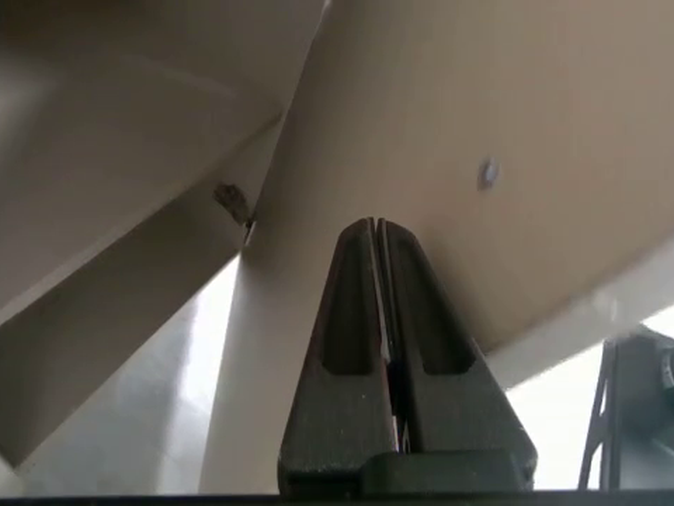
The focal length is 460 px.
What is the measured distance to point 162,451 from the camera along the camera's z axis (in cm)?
69.1

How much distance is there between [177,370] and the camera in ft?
2.50

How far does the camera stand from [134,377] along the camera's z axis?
0.73m

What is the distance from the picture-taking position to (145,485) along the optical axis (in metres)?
0.66

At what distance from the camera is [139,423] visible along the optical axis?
69.7 cm

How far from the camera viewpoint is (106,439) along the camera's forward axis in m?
0.67

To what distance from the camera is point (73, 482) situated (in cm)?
62.3
